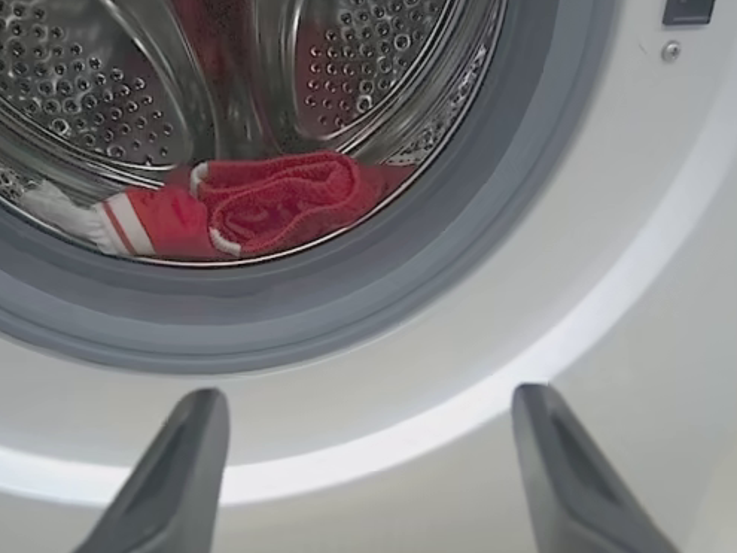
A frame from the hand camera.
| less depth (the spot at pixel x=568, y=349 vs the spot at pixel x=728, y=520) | the spot at pixel x=568, y=349 |
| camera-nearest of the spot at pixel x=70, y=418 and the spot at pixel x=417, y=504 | the spot at pixel x=70, y=418 |
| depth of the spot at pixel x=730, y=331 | 14.9 inches |
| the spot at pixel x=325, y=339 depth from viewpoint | 13.5 inches |
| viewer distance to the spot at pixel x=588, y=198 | 13.1 inches |
